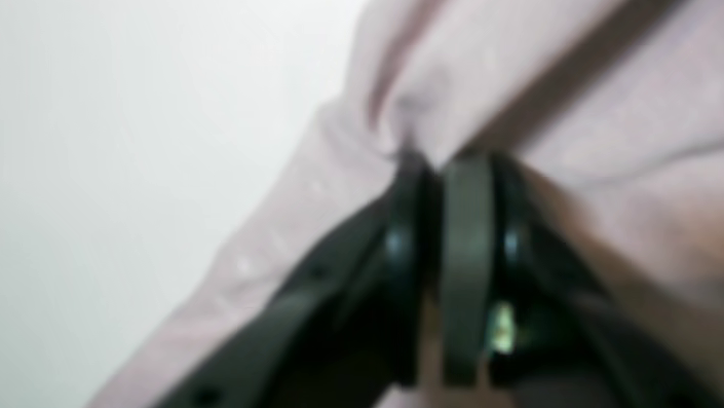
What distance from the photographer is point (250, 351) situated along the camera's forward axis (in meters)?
0.07

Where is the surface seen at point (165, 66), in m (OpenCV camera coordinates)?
(-0.046, -0.033, 0.142)

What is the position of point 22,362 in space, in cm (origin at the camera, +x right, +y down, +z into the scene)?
(-10.8, 5.1, 19.5)

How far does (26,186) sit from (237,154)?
7.0 cm

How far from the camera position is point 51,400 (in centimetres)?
19.6

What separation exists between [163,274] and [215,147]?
0.04 meters

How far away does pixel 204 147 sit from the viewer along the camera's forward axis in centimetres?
14.5

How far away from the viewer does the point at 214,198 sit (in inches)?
5.84

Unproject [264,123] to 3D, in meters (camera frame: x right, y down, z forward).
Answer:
(-0.022, -0.019, 0.136)

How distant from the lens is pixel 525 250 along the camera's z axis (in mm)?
89

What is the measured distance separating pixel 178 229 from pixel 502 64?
0.10 metres

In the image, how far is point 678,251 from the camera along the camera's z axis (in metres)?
0.11

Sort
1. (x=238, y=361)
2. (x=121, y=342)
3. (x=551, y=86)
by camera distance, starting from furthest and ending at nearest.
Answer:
(x=121, y=342), (x=551, y=86), (x=238, y=361)

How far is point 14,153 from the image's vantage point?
0.556 ft

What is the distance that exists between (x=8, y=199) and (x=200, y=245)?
2.47 inches

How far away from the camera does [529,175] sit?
11.1 cm

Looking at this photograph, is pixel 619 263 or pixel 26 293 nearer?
pixel 619 263

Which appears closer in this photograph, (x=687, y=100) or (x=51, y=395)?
(x=687, y=100)

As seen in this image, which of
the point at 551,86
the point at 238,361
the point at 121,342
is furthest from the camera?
the point at 121,342

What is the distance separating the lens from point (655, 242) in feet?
0.37

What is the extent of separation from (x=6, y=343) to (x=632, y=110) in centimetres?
19.9

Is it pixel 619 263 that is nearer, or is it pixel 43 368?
pixel 619 263
